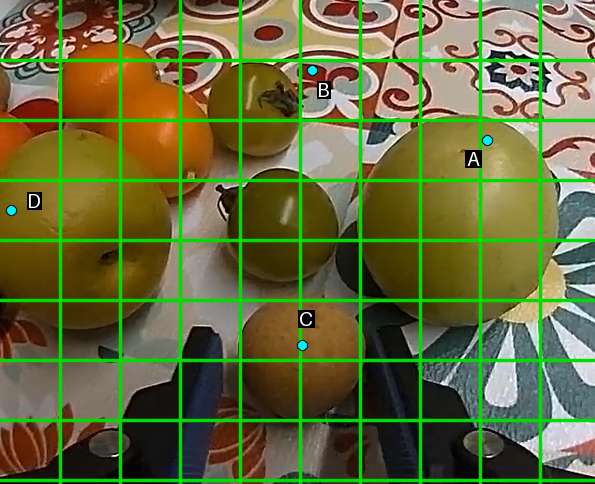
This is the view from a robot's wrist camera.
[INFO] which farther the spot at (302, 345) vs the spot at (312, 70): the spot at (312, 70)
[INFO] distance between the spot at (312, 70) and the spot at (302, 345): 0.117m
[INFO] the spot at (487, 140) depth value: 0.112m
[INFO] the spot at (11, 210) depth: 0.110m
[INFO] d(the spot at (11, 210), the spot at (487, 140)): 0.106m
